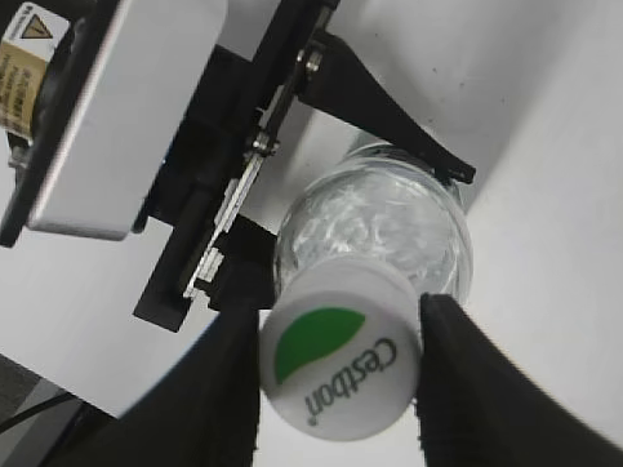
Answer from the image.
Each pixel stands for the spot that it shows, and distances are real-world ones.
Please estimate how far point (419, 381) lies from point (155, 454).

5.4 cm

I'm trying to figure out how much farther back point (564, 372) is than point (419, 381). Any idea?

17.8 cm

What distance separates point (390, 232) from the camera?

17.3 cm

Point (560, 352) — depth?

28.9 cm

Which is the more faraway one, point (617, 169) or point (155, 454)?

point (617, 169)

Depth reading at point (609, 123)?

25.6 cm

